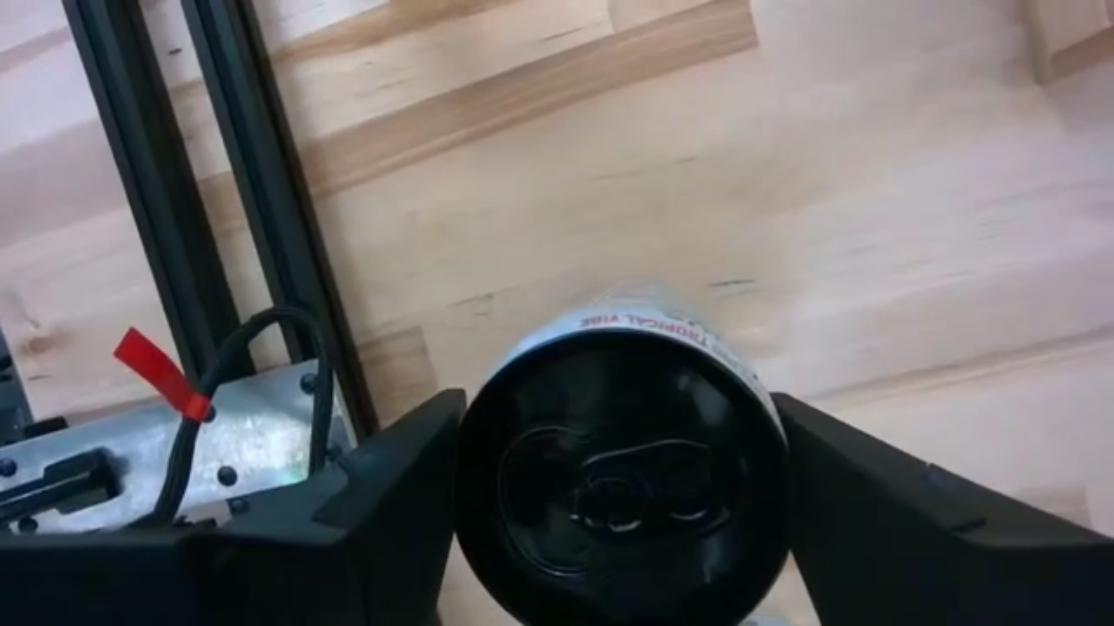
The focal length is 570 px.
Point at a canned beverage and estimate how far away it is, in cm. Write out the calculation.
Position in the image: (620, 461)
Endpoints: (460, 454), (785, 454)
Size in pixels = 785 − 460 = 325 px
Physical size ≈ 5.1 cm
Depth = focal length × physical size ÷ size in pixels = 570 × 5.1 ÷ 325 = 8.9 cm
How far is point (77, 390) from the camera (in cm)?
27.9
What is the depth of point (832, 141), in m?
0.21
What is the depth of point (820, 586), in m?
0.08
